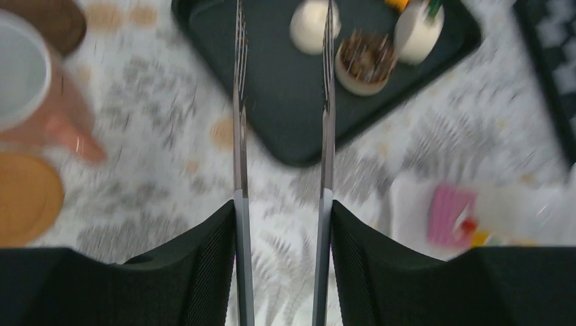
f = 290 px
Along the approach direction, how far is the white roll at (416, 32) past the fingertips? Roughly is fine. Roughly 0.26 m
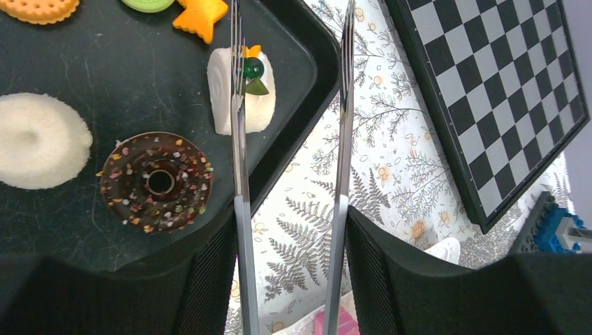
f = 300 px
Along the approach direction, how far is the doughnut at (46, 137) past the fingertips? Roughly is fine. Roughly 0.04 m
